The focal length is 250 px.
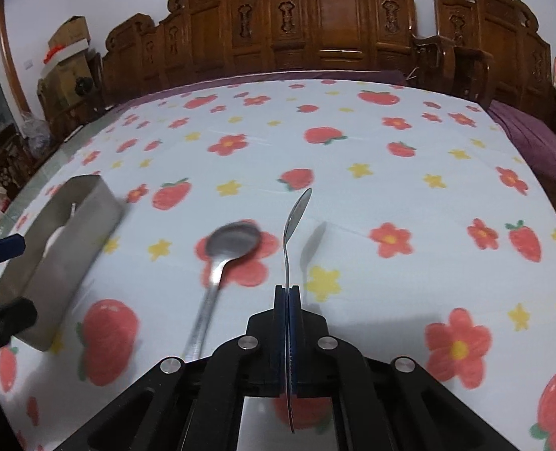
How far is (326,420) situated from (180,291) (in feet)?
0.449

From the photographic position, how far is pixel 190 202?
0.805 feet

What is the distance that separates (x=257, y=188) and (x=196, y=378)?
0.644ft

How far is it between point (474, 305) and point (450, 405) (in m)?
0.128

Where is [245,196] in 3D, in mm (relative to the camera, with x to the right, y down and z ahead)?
(-32, -29, 238)

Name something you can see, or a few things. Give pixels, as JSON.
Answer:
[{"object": "metal spoon", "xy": [297, 214]}]

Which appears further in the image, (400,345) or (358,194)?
(358,194)

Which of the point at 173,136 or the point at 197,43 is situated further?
the point at 197,43

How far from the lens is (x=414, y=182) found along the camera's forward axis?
0.218 metres

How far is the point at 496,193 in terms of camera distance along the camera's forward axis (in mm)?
191

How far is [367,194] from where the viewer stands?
8.45 inches

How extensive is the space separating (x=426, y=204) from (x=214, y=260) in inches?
7.54

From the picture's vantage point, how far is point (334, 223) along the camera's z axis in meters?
0.198

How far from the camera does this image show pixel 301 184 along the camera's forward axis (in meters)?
0.237

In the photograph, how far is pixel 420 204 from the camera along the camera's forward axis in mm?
197

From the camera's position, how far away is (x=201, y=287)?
0.175 m

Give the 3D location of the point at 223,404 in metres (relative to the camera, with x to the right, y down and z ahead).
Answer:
(-0.015, 0.047, 0.052)

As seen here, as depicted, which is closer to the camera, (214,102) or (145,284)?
(145,284)
